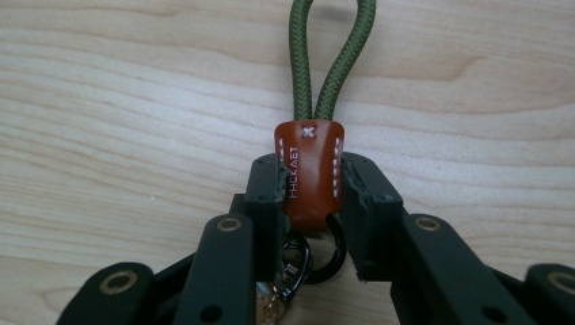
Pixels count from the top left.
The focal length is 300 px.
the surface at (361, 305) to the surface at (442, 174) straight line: 0.059 meters
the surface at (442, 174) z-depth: 0.114 meters
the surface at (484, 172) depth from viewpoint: 0.113 meters
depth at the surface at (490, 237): 0.109 meters
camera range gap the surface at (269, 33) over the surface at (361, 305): 0.025 meters
